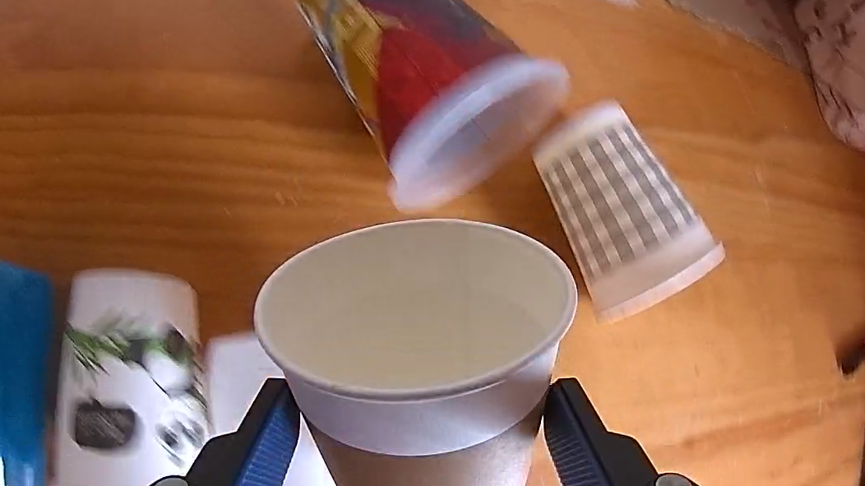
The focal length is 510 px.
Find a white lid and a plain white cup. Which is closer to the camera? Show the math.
White lid: at (455, 168), depth ~ 23.9 cm
Plain white cup: at (413, 339), depth ~ 9.2 cm
Compare the depths: 9.2 < 23.9
Closer to the camera: plain white cup
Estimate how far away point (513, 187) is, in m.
0.250
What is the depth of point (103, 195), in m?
0.209
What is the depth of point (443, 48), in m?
0.171
